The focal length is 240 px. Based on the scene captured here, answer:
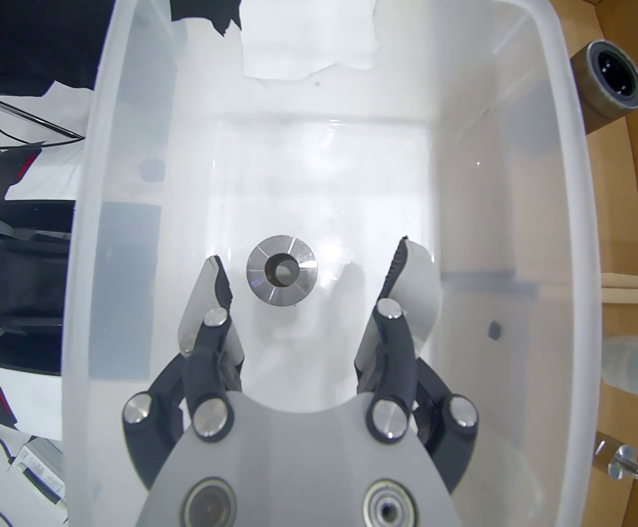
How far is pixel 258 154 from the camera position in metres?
0.183

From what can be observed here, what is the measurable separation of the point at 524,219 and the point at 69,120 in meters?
1.177

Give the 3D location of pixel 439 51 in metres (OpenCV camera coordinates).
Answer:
(0.072, -0.113, 0.126)

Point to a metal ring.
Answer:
(282, 275)

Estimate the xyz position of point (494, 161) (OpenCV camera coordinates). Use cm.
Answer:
(10.1, -5.0, 12.6)

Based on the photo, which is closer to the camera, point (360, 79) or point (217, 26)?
point (217, 26)

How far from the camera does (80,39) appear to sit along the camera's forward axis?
0.969ft

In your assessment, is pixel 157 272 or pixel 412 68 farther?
pixel 157 272

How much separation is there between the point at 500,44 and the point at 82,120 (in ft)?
3.630

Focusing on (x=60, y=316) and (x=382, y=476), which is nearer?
(x=382, y=476)

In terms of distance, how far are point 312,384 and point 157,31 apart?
225 millimetres

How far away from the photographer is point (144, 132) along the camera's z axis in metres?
0.108

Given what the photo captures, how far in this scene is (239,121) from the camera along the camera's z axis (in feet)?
0.606

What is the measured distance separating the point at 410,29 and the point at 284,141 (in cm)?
10.5

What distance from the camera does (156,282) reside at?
6.71 inches

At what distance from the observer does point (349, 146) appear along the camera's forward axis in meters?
0.185

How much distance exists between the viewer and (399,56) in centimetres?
13.2

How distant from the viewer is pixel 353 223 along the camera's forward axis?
7.09 inches
